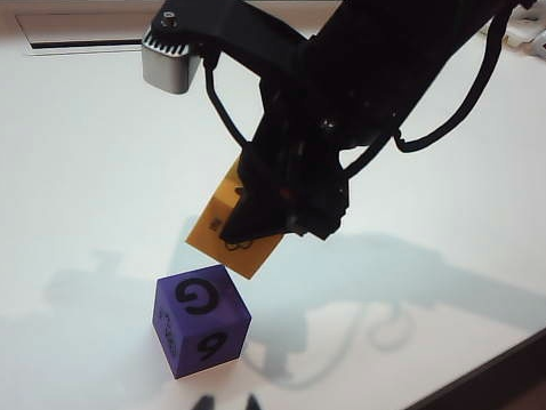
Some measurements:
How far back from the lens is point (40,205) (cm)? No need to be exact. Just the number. 45
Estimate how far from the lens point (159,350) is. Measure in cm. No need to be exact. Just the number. 37
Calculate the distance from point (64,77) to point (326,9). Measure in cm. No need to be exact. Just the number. 53
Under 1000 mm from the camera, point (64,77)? Yes.
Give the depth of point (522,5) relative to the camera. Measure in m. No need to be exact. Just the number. 0.22
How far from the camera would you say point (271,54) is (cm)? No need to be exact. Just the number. 26
